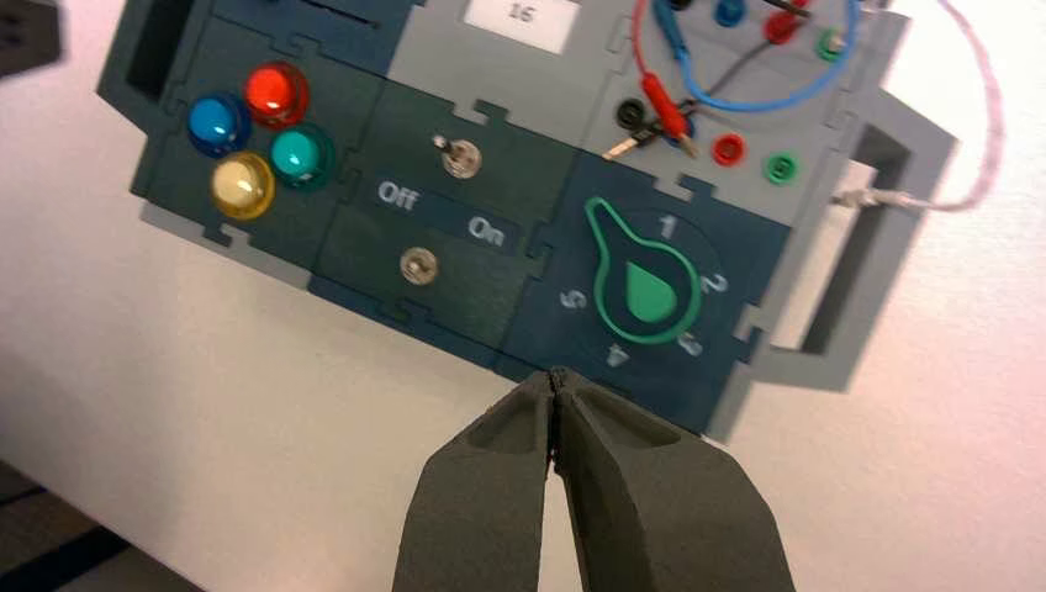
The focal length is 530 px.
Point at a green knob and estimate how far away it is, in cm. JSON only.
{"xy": [645, 287], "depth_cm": 21.5}
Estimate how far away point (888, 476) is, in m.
0.299
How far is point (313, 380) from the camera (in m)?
0.351
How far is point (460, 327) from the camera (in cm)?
24.8
